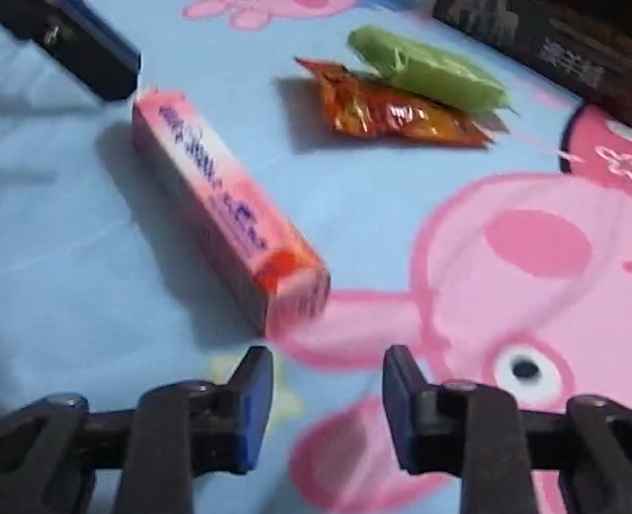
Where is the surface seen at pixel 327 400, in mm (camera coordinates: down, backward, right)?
(42, -173, 3)

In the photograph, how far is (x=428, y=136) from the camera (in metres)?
0.28

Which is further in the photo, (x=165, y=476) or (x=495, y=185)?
(x=495, y=185)

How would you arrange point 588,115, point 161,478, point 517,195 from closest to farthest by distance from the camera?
point 161,478 → point 517,195 → point 588,115

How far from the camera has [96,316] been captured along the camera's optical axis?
0.592 feet

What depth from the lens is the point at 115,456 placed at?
0.291 feet

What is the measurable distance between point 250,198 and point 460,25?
30.3 cm

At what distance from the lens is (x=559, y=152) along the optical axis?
299 millimetres

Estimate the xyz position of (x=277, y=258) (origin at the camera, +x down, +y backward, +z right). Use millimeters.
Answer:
(0, -182, -12)

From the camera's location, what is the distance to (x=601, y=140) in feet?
1.06

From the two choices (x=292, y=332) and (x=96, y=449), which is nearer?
(x=96, y=449)

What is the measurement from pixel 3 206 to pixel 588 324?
0.743ft

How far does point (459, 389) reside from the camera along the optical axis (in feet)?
0.34

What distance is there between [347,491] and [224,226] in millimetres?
91

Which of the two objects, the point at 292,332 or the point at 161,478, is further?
the point at 292,332

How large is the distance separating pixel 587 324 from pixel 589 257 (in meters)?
0.04

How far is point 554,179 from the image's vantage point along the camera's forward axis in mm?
276

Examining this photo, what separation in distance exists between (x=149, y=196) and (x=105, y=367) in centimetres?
8.1

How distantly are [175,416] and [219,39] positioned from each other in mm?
296

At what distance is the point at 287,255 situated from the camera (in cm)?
18.3

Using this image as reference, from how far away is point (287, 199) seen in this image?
0.772ft

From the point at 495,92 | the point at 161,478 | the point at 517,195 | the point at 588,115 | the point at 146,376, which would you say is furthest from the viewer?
the point at 588,115

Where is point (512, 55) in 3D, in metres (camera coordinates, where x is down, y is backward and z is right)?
(-0.145, -0.399, 0.143)
